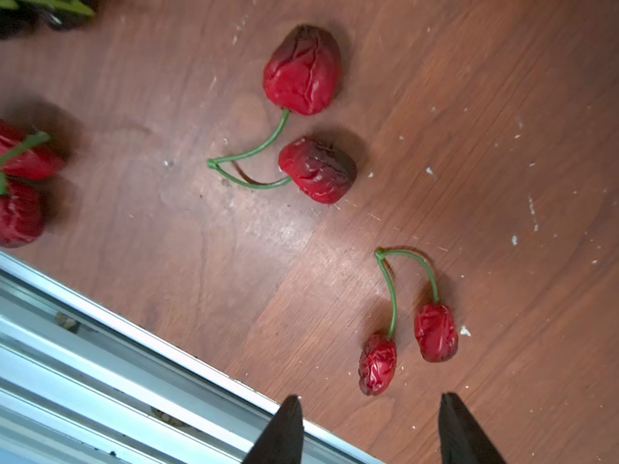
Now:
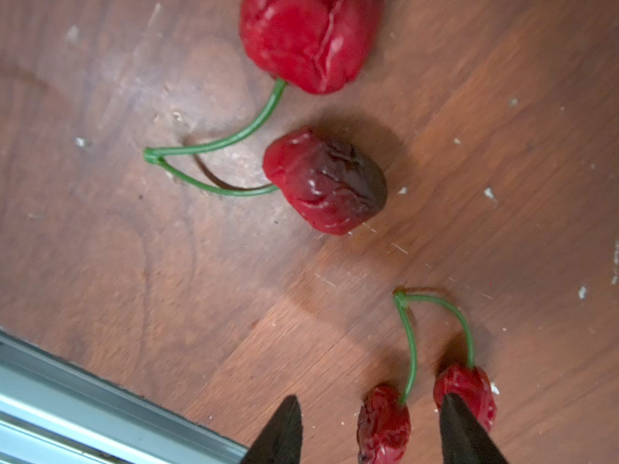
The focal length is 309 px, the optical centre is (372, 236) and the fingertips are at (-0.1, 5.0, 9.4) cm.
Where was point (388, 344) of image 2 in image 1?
[376, 297]
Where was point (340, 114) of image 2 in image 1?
[325, 128]
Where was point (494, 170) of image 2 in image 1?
[429, 155]
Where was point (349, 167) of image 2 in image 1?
[329, 154]
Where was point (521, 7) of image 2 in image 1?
[426, 53]
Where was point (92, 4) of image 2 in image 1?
[179, 82]
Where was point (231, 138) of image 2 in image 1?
[257, 148]
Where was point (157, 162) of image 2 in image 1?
[212, 167]
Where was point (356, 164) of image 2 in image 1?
[333, 152]
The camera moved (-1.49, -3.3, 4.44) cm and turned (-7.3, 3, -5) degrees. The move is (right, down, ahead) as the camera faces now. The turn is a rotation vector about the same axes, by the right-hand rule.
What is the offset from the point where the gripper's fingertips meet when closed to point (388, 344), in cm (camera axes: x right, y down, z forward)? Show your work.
In image 1: (376, 297)
Lens distortion: small
With the camera's turn undone = (376, 297) rotated by (7.3, -3, 5) degrees = (356, 256)
Disparity in y = 256 - 344 = -88 px
Pixels from centre = 256 - 236 = 20 px
Depth = (focal length * move down - pixels from centre * move ahead) / disparity = (309 * (-3.3) - 20 * 4.44) / (-88) = (-1019.7 - 88.8) / (-88) = -1108.5 / (-88) = 12.6 cm
Right of the camera: about 0.7 cm
Down from the camera: about 4.1 cm
Offset = (right, down, depth) - fingertips = (0.7, 4.1, 12.6) - (-0.1, 5.0, 9.4) = (0.8, -0.9, 3.2) cm
Would the fingertips close on that exact spot? no
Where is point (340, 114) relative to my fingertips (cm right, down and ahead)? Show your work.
In image 1: (325, 128)
Lens distortion: small, but non-square pixels can throw off triangulation
Depth by eye: about 8.9 cm
Right of the camera: about -0.9 cm
Down from the camera: about -3.3 cm
Offset = (right, down, depth) - fingertips = (-0.9, -3.3, 8.9) - (-0.1, 5.0, 9.4) = (-0.8, -8.3, -0.5) cm
Would the fingertips close on that exact spot? no
